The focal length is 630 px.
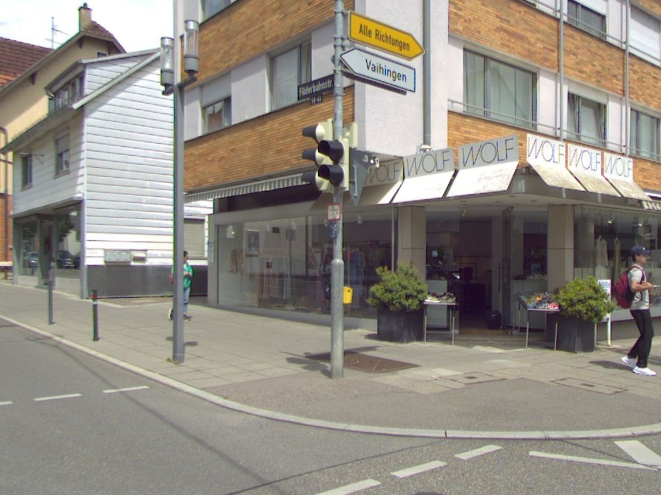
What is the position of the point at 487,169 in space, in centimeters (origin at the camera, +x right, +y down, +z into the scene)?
(252, -120, 1001)

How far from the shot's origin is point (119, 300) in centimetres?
1950

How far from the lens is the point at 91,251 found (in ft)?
66.5

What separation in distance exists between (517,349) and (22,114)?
30.7 metres

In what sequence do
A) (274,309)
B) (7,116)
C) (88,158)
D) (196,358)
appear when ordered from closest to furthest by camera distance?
(196,358) → (274,309) → (88,158) → (7,116)

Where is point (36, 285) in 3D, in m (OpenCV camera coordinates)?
(-11.36, 1.45, 24.80)

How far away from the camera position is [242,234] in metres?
18.1

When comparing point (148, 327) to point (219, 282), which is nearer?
point (148, 327)

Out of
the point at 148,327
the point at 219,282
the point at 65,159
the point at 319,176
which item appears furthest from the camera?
the point at 65,159

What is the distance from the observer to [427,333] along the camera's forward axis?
11.7 meters

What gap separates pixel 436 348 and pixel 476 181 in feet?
8.85

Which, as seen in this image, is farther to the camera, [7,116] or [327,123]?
[7,116]

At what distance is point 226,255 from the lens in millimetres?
17741

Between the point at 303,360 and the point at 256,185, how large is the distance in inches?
242

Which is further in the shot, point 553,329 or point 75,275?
point 75,275

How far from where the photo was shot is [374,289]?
11075 millimetres

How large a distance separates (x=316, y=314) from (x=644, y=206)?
7.22 m

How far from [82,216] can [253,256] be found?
608cm

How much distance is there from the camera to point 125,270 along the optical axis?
823 inches

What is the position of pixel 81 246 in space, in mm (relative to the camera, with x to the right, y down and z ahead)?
(-7883, -6, 20281)

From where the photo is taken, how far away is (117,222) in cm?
2082

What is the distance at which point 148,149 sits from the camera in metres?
21.5

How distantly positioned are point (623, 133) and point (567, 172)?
28.1ft
